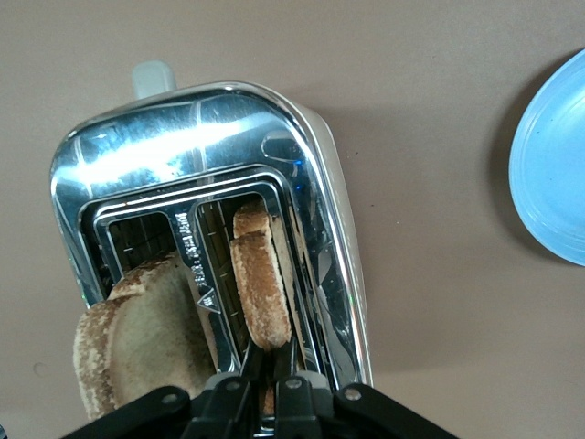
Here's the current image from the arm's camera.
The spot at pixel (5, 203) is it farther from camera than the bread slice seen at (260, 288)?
yep
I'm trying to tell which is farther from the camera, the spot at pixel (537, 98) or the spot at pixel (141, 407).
The spot at pixel (537, 98) lies farther out.
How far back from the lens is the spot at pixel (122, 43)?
It's about 34.3 cm away.
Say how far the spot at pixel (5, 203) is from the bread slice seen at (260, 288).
They're about 41.0 cm apart.
